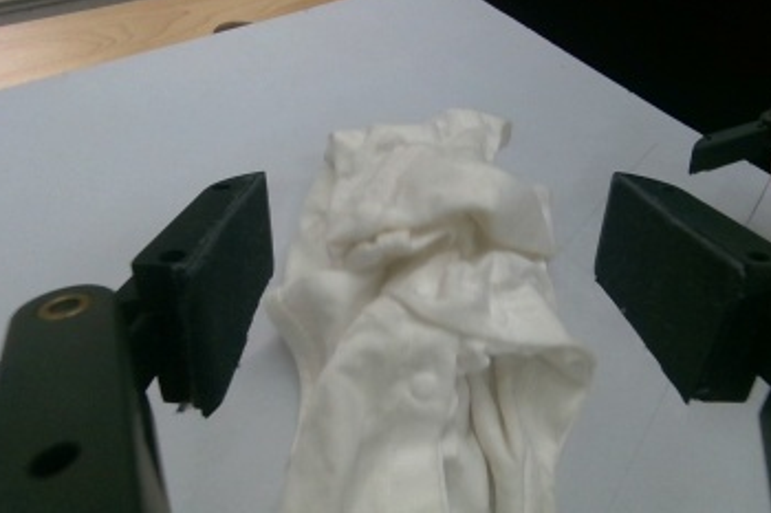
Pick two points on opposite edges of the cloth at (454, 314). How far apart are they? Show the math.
Real size ≈ 11.6 cm
Opposite edges: (278, 327), (555, 307)
Apparent size = √((555 − 278)² + (327 − 307)²) = 278 px
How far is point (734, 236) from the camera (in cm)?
8.0
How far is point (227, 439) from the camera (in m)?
0.193
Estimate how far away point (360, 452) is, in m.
0.158
